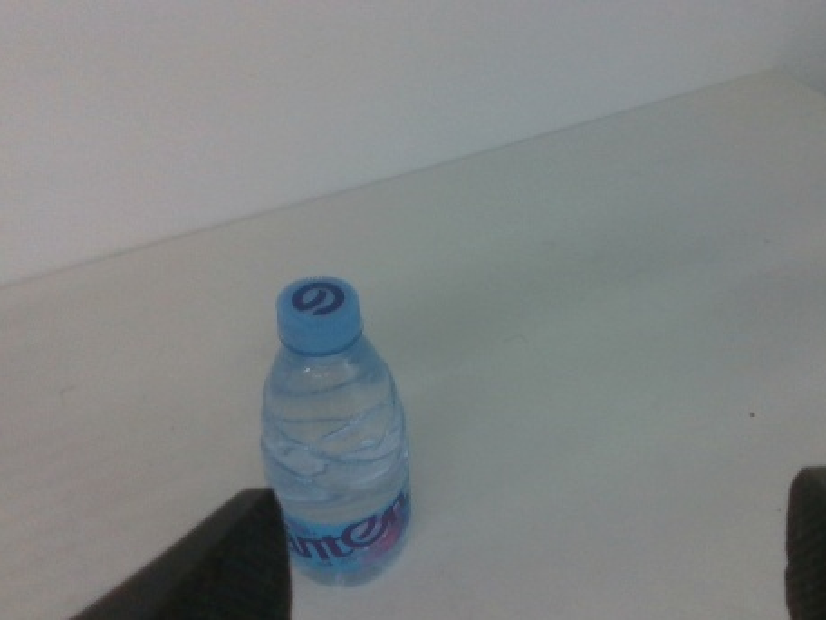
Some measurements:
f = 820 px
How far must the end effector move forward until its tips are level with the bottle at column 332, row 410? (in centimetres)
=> 19.5 cm
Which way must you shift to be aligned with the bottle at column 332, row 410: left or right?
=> left
